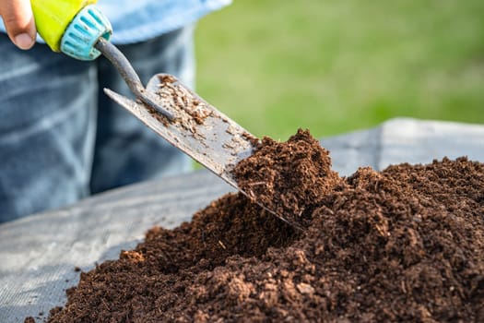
Q: Work out how far the metal trowel blade is from the camera's viewpoint.
A: 60.3 centimeters
